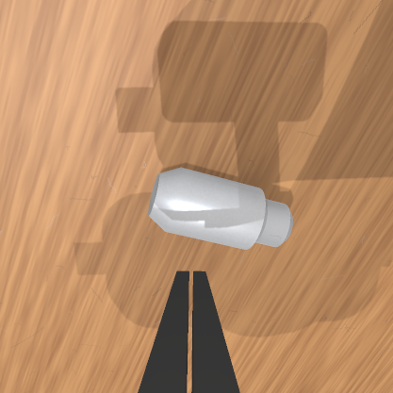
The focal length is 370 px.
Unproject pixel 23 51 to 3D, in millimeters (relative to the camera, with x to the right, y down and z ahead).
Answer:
(-55, -47, 117)

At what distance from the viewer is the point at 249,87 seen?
0.130 meters

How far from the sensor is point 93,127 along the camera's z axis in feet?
0.427

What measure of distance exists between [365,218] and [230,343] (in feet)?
0.278

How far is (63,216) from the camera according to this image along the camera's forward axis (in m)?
0.143

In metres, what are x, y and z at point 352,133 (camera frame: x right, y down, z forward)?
(0.059, -0.024, 0.141)

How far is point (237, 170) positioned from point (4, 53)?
89 millimetres

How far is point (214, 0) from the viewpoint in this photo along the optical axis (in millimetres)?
117

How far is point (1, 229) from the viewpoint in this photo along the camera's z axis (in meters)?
0.143

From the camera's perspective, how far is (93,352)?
0.174 metres

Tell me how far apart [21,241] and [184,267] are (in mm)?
66

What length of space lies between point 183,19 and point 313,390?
19.1 cm

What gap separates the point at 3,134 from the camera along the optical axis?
128 millimetres

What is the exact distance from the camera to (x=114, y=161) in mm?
136

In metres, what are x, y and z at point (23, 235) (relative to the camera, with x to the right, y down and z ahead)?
(-0.068, 0.015, 0.145)

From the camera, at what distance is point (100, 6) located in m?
0.114
